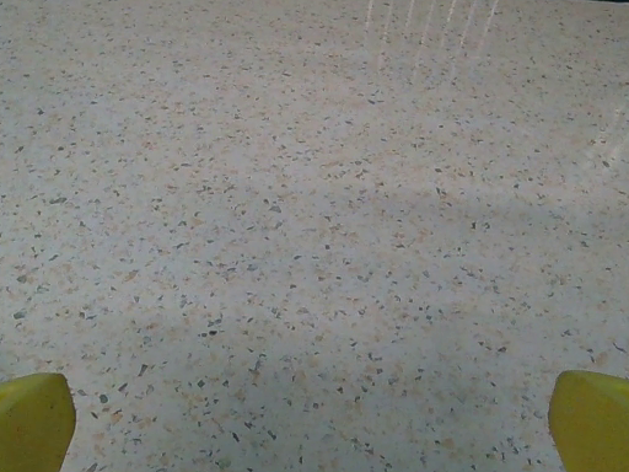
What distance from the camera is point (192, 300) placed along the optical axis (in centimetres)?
19.3

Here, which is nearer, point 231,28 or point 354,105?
point 354,105

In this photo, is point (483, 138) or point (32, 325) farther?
point (483, 138)

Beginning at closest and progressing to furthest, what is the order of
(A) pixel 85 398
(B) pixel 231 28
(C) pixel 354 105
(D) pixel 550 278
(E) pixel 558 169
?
1. (A) pixel 85 398
2. (D) pixel 550 278
3. (E) pixel 558 169
4. (C) pixel 354 105
5. (B) pixel 231 28

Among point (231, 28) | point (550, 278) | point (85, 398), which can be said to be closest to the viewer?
point (85, 398)

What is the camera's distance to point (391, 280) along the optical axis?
207mm

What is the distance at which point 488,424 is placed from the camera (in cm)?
17.1

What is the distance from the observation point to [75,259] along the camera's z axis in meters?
0.20

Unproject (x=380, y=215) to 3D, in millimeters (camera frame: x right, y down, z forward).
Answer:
(31, -10, 231)

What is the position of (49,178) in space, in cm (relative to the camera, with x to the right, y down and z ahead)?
(-12.9, -2.8, 22.9)

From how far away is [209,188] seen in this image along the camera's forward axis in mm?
233

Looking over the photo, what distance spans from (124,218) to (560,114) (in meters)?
0.26

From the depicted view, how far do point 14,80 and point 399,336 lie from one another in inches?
10.45

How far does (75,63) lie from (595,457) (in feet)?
1.06

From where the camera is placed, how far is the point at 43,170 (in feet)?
0.76

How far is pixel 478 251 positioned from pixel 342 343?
81mm

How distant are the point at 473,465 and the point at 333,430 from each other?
0.155ft

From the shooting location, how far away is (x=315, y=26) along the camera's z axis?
34.7 centimetres

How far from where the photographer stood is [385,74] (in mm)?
312

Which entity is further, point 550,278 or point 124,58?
point 124,58

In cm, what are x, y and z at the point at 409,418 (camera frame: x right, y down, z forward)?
(3.3, 6.4, 17.0)

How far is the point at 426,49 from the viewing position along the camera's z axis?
33.6cm

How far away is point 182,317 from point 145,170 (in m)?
0.09
